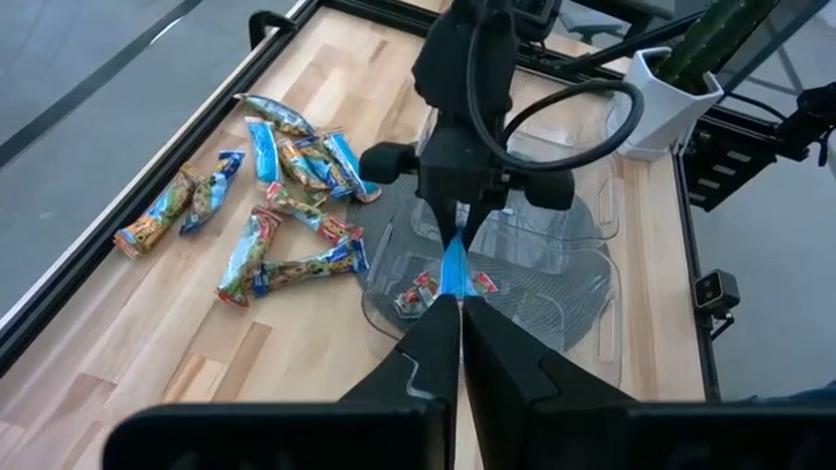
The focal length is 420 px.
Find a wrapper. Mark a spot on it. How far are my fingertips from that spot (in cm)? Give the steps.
Where the fingertips would meet: at (461, 313), depth ~ 11.0 cm
Wrapper: at (137, 236), depth ~ 44.5 cm
Ahead = object depth - fingertip depth = 44.5 - 11.0 = 33.5 cm
Right of the fingertips ~ -31.1 cm
Down from the fingertips ~ -2.1 cm
Total distance = sqrt(ahead**2 + right**2 + down**2) = sqrt(33.5**2 + (-31.1)**2 + (-2.1)**2) = 45.8 cm
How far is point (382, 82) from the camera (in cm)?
63.5
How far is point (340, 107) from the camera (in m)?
0.59
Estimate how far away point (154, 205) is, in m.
0.47
